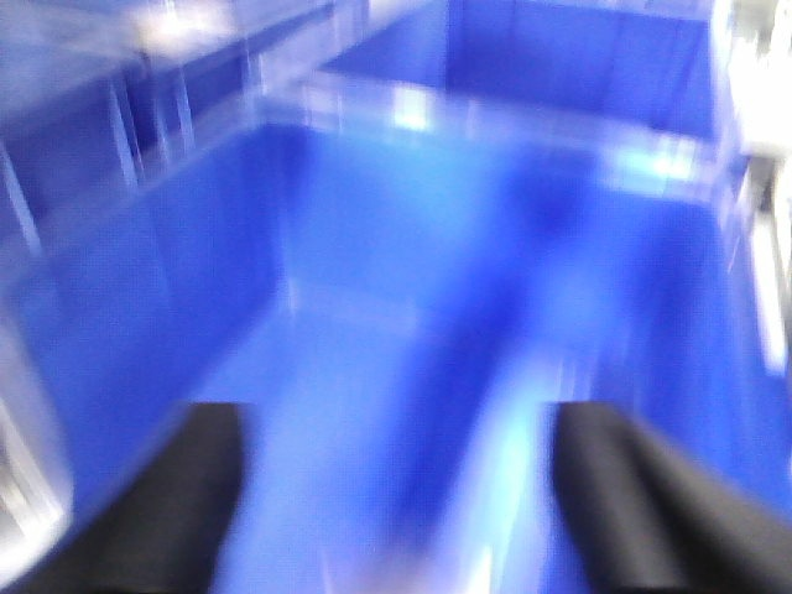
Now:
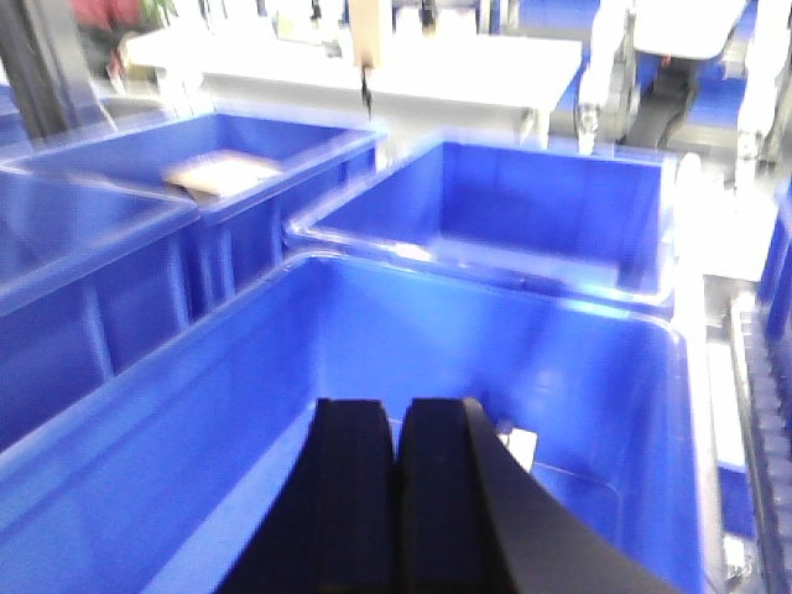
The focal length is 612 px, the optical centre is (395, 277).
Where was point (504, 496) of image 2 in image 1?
on the gripper
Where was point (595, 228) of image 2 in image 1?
[625, 92]
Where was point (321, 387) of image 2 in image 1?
[306, 281]
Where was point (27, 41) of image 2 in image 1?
out of view
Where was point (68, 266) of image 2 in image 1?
out of view
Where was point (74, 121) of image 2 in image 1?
out of view
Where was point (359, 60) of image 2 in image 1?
out of view
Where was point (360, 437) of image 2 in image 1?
on the gripper
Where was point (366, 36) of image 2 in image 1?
out of view
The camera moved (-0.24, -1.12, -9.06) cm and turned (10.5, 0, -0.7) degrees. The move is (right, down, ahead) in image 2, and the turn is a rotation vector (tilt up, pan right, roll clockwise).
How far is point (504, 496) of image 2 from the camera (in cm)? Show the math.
Match in image 1: it moves with the camera, so can't triangulate
Depth ≈ 8.5 cm
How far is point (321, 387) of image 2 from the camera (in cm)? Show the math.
Match in image 1: (306, 281)
Lens distortion: small
Corrected for the turn = (306, 281) rotated by (-10.5, 0, 0.7) degrees = (304, 393)
Parallax in x = 304 − 321 = -17 px
Pixels from centre = 304 − 395 = -91 px
Depth = (focal length × move right − pixels from centre × move ahead) ÷ parallax = (612 × (-0.24) − (-91) × (-9.06)) ÷ (-17) = (-146.88 − 824.46) ÷ (-17) = -971.34 ÷ (-17) = 57.1 cm
